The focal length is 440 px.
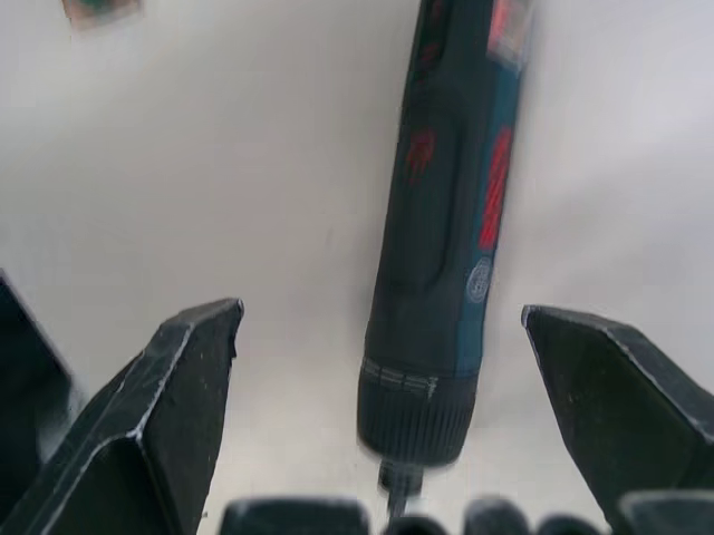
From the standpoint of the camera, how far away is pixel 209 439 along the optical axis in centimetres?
7.6

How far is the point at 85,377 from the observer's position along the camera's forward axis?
0.192 m

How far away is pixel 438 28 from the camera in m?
0.134

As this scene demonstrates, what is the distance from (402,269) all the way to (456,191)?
1.13 inches

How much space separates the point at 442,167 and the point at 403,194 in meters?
0.015

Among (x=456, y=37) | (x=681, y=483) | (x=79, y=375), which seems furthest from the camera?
(x=79, y=375)

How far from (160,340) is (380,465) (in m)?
0.106

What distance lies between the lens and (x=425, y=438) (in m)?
0.139

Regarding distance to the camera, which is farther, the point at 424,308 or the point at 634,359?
the point at 424,308

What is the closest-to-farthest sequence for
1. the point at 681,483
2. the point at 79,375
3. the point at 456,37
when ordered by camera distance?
the point at 681,483
the point at 456,37
the point at 79,375

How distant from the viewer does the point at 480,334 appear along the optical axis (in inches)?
5.54

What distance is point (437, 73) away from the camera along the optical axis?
0.132 meters

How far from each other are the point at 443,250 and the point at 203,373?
0.263ft

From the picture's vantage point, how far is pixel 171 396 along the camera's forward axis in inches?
2.54

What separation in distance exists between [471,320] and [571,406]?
5.4 centimetres

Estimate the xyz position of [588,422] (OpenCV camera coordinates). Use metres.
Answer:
(0.041, 0.028, 0.078)

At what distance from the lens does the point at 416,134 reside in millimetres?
135

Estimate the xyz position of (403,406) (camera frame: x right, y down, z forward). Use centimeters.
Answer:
(1.4, 4.4, 13.7)

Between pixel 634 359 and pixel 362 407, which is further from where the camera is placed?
pixel 362 407

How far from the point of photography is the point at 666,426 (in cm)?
6.1

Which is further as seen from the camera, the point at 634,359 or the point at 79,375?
the point at 79,375

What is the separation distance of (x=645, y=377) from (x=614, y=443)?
14 millimetres

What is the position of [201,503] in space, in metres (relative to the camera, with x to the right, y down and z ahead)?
(-0.026, 0.039, 0.072)
